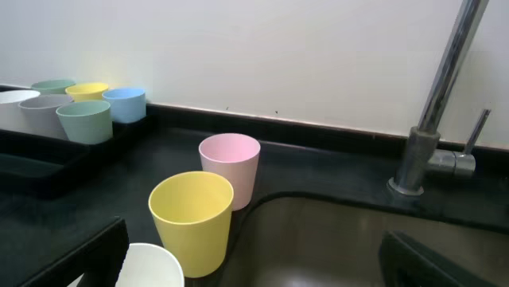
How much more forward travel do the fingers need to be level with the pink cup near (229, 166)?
About 183 mm.
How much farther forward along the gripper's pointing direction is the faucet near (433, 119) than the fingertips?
About 248 mm.
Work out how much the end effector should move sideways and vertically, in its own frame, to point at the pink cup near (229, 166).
31 mm left, then 91 mm down.
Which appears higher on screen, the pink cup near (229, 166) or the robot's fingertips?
The pink cup near (229, 166).
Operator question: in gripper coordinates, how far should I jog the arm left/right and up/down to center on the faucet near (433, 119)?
233 mm right, then 58 mm down.
